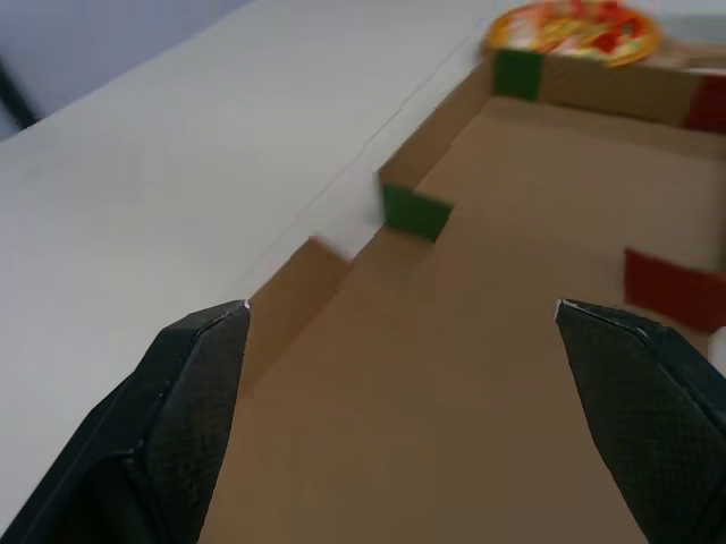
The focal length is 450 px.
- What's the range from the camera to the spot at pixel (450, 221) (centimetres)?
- Approximately 31.8 centimetres.
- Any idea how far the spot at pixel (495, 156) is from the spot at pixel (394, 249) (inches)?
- I'd say 5.2 inches.
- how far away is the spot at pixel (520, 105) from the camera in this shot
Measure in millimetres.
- Approximately 419 millimetres.
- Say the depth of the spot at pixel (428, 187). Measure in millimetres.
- Maybe 348 millimetres.
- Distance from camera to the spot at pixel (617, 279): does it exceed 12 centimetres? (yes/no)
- Yes.
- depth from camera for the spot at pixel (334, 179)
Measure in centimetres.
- Maybe 37.3 centimetres.
